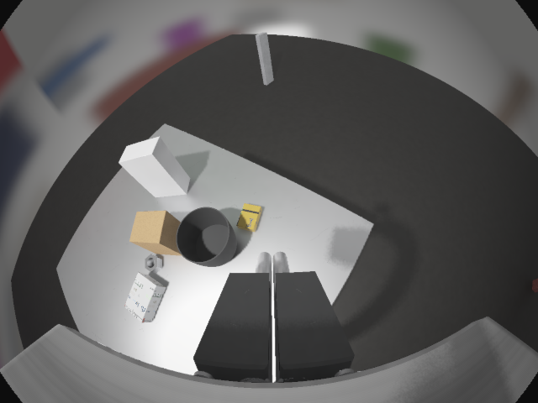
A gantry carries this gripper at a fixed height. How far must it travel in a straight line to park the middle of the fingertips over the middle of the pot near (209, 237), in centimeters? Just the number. 17
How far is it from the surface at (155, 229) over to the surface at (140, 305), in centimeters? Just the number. 18
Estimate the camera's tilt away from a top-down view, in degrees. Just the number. 29
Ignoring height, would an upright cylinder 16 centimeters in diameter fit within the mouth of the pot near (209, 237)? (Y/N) N
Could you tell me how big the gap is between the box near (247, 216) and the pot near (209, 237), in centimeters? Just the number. 1
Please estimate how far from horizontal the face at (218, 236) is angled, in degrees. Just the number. 0
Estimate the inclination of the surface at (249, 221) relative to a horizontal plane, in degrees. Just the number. 0
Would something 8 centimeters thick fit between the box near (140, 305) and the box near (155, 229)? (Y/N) N
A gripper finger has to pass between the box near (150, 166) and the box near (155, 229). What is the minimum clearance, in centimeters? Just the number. 9
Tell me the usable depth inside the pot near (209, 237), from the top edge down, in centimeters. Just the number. 7
